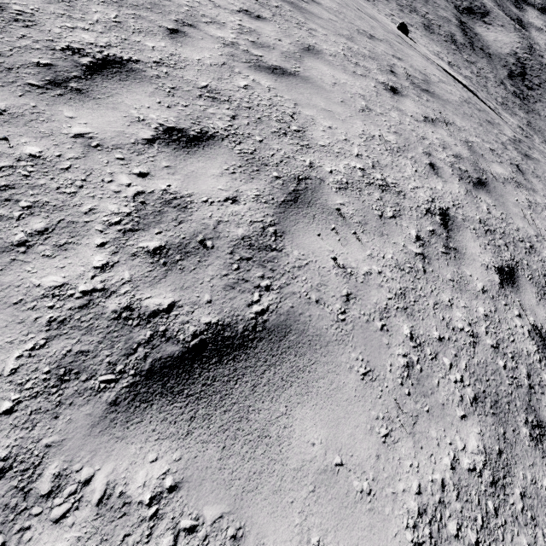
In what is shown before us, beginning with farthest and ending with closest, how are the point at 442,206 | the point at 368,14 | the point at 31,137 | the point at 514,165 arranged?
the point at 368,14, the point at 514,165, the point at 442,206, the point at 31,137

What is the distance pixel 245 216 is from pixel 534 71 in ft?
315

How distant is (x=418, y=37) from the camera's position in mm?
34094

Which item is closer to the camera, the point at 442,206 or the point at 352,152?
the point at 352,152

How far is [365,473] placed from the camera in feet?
5.08

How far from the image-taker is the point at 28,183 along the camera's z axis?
1.72 meters

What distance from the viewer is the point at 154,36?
3.11 m

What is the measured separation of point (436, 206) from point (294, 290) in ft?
9.19

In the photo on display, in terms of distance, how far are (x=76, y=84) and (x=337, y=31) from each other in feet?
22.6

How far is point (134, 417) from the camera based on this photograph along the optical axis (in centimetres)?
131

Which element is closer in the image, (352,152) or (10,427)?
(10,427)

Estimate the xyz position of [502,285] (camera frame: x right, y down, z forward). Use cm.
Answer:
(277, 15, 330)

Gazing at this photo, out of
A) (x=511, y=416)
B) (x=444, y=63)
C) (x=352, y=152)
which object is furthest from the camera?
(x=444, y=63)

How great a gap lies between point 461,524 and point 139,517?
5.96 ft

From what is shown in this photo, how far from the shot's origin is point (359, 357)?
6.34 ft

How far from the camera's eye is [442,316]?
2.53 metres

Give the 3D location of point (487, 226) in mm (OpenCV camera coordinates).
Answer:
(3153, -683, 4012)

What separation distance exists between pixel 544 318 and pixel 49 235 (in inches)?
196

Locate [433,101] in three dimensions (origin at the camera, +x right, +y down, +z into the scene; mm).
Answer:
(4167, -4432, 7074)

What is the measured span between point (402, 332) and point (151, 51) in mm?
3753

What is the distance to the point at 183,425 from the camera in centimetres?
136

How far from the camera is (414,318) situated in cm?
236

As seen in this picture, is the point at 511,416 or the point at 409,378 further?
the point at 511,416
